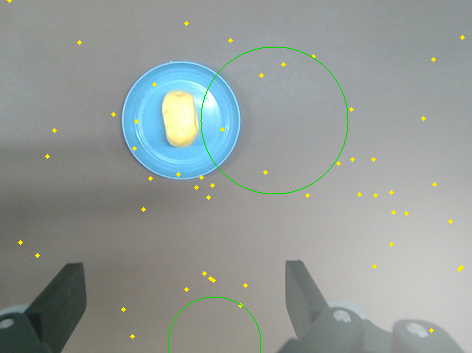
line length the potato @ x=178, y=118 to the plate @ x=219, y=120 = 3.1 inches
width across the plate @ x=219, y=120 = 7.8 inches
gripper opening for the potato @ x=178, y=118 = 2.1 inches
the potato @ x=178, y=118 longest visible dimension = 3.5 inches
